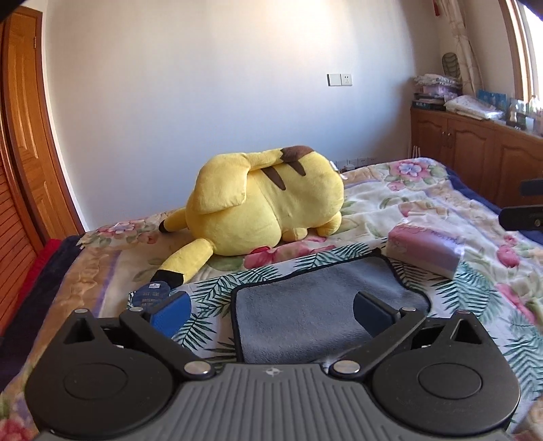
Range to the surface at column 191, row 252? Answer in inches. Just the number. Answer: 19.1
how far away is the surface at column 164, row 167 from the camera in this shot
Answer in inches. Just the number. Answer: 54.3
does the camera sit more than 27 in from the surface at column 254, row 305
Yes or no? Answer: No
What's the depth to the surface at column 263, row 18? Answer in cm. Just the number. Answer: 105.0
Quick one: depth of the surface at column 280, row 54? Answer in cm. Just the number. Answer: 118.6
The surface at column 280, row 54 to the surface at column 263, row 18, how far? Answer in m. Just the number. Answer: 0.266
